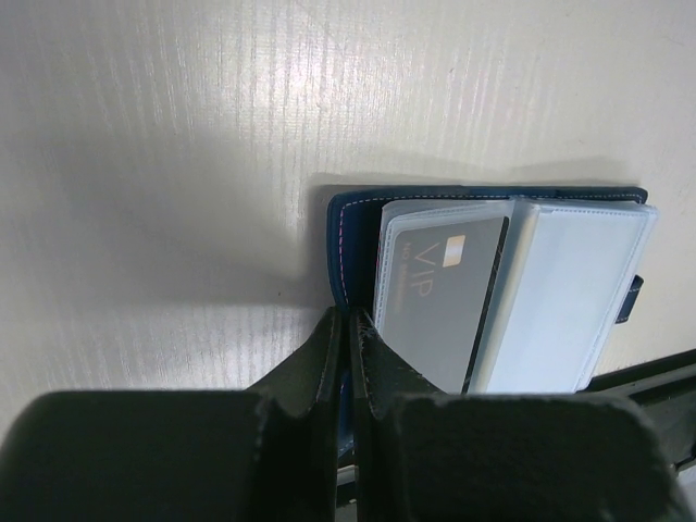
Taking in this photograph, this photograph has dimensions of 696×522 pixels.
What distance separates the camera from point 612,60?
0.139m

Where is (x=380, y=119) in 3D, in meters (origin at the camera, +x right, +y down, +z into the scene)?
(0.009, -0.043, 0.122)

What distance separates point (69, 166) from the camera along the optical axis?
0.333 feet

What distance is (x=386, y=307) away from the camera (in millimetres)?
150

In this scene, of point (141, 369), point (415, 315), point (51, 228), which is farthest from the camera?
point (415, 315)

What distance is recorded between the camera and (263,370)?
0.149 metres

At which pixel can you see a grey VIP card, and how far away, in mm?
(435,296), 158 mm

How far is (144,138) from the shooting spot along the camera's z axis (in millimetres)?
104

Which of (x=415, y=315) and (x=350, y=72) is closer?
(x=350, y=72)

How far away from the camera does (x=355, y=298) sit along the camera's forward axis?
148 millimetres

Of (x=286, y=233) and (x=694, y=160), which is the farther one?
(x=694, y=160)

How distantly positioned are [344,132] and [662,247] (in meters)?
0.173

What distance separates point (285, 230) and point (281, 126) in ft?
0.100

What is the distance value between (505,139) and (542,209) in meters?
0.033

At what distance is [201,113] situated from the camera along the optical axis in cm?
10.6

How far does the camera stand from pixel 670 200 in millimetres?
184

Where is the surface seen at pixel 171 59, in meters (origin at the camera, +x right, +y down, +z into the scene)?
(-0.042, -0.049, 0.098)

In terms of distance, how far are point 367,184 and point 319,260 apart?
2.9 centimetres
